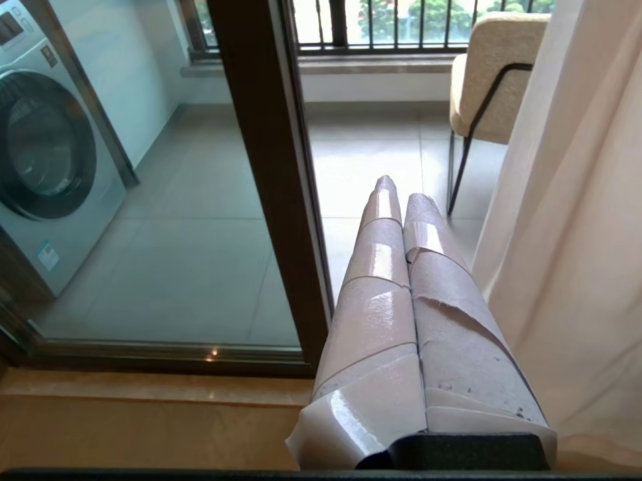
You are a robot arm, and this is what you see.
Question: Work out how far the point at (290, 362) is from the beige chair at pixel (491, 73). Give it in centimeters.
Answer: Roughly 101.7 centimeters

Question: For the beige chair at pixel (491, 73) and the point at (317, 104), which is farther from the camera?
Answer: The point at (317, 104)

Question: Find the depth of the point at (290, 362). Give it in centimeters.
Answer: Roughly 125.3 centimeters

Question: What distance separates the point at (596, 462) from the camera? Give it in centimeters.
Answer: Roughly 99.0 centimeters

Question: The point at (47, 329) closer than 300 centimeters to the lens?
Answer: Yes

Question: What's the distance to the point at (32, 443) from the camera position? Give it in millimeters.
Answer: Roughly 1261 millimeters

